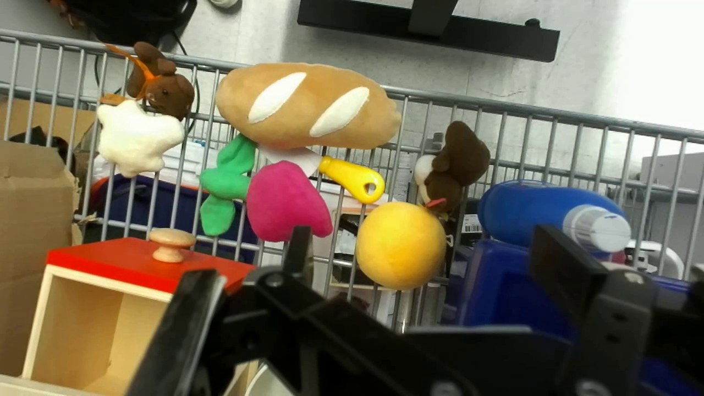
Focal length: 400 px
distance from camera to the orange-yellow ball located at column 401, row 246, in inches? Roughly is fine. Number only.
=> 11
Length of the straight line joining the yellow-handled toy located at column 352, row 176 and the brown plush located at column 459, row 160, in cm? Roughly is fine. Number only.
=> 8
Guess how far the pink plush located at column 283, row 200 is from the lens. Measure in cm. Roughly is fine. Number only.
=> 30
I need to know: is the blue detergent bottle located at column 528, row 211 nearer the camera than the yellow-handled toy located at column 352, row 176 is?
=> Yes
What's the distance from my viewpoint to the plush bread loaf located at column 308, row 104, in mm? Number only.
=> 282
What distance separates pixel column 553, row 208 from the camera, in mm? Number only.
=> 238
